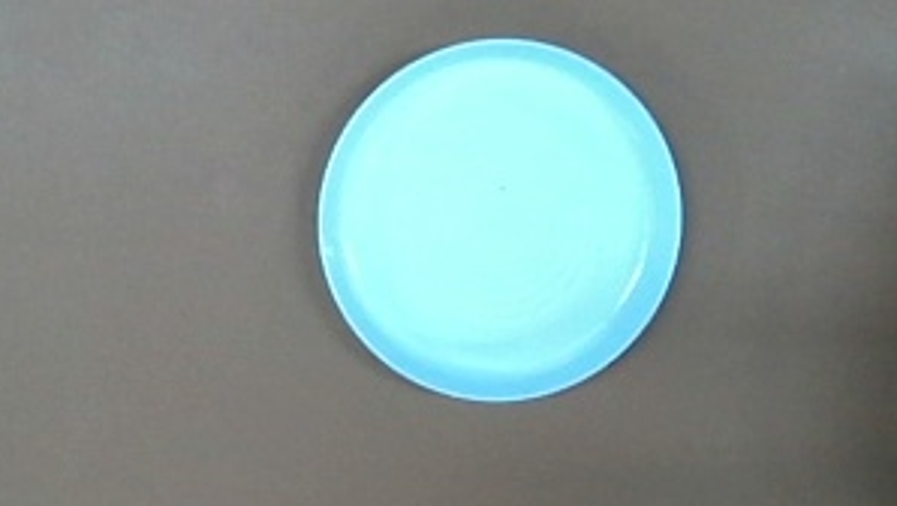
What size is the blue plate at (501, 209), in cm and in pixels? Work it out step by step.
Physical span: about 18.6 cm
Opposite edges: (320, 219), (681, 219)
Span in the image = 681 - 320 = 361 px
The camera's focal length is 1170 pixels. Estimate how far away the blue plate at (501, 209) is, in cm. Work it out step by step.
Distance from the camera = focal length * physical span / span in the image = 1170 * 18.6 / 361 = 60.3 cm
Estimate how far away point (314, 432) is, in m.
0.64
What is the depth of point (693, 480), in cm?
63.6
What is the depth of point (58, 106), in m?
0.62
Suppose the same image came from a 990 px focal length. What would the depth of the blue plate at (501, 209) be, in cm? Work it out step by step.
Distance from the camera = focal length * physical span / span in the image = 990 * 18.6 / 361 = 51.0 cm
